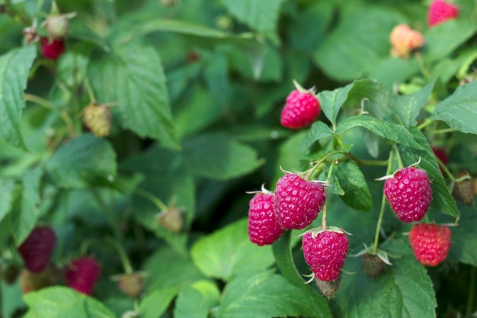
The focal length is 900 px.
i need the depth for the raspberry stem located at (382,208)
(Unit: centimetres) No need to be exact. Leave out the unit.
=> 36
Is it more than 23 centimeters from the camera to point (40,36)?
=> yes
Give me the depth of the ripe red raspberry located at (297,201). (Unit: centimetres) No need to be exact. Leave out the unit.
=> 33
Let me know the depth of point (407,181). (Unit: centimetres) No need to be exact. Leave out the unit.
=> 33
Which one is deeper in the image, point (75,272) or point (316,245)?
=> point (75,272)
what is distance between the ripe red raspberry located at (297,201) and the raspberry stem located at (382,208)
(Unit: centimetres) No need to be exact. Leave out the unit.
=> 5
